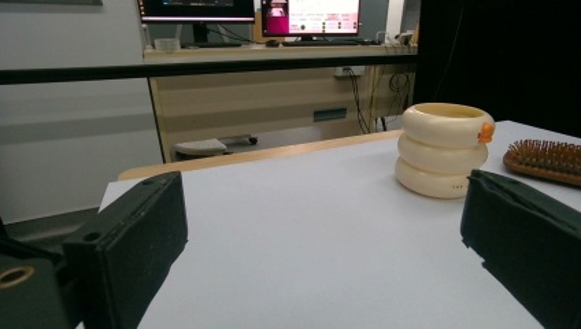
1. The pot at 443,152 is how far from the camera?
About 0.334 m from the camera.
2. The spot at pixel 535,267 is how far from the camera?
About 0.066 m from the camera.
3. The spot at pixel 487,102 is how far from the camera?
About 1.487 m from the camera.
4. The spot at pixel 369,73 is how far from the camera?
About 1.669 m from the camera.
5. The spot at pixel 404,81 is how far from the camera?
About 1.777 m from the camera.
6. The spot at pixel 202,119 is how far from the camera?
About 1.461 m from the camera.
